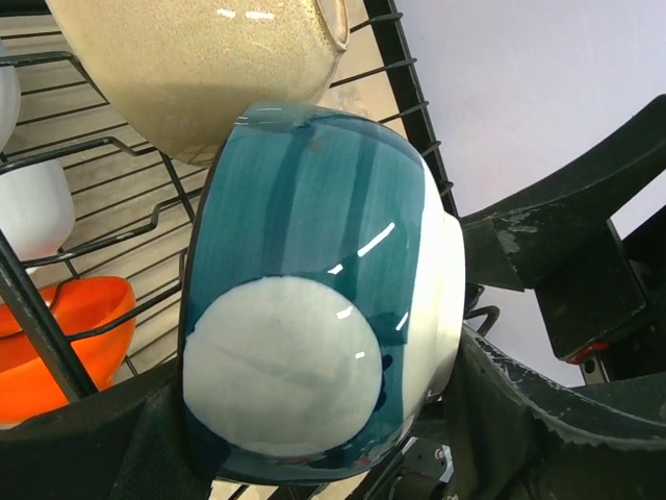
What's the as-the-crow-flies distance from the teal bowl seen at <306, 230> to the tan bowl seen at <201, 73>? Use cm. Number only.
6.7
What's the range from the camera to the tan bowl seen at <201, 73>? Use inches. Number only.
5.1
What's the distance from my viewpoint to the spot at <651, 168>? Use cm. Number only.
14.9
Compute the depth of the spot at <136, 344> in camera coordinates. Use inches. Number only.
14.6
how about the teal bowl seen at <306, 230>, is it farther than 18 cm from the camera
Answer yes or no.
No.
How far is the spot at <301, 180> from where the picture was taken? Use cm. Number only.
9.6
